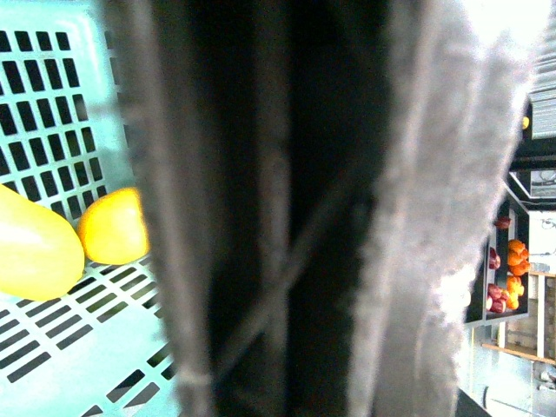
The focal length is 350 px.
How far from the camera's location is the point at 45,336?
248mm

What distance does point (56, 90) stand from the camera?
0.885ft

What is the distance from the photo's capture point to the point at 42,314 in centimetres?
26.2

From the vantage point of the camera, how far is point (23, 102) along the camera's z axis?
0.255 meters

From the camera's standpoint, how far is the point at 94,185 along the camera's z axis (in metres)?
0.306
